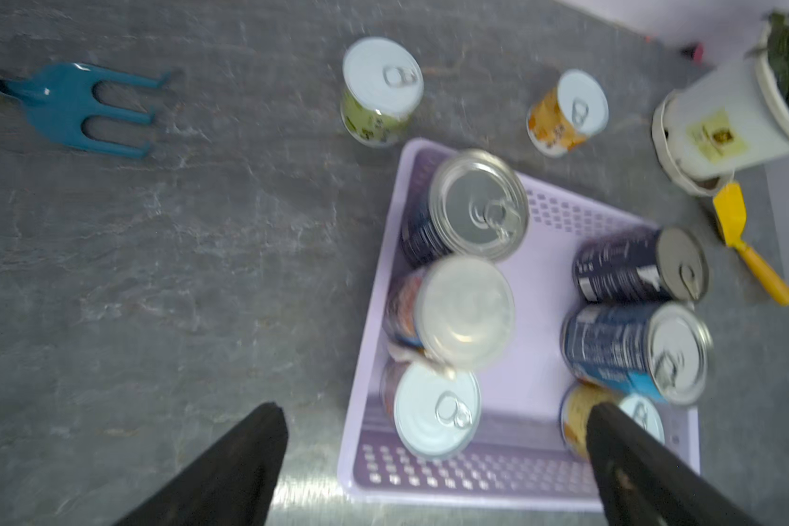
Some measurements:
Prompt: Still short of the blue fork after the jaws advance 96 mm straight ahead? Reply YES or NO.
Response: YES

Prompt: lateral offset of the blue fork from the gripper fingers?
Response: 311 mm left

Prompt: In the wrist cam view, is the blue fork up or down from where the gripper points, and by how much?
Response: 69 mm up

